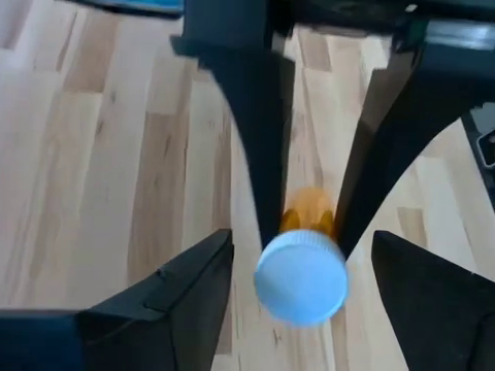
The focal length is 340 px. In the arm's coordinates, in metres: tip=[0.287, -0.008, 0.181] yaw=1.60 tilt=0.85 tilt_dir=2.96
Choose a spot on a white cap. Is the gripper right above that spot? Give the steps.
White cap: at (302, 278)
Spot straight below the gripper: (309, 246)
Error right in the picture ≈ -0.008 m
Error up in the picture ≈ -0.015 m
Picture right, in the arm's axes = (cos(yaw), sin(yaw)) = (cos(1.60), sin(1.60)) = (-0.029, 1.000)
Picture up, in the arm's axes = (-sin(yaw), cos(yaw)) = (-1.000, -0.029)
Move = error right × picture right + error up × picture up = -0.008 × (-0.029, 1.000) + (-0.015) × (-1.000, -0.029) = (0.015, -0.008) m
Goal = tip + move = (0.287, -0.008) + (0.015, -0.008) = (0.302, -0.016) m
Distance to move = √(0.015² + (-0.008)²) = 0.017 m
Lined up (within 0.02 m)? 0.017 < 0.02, so yes
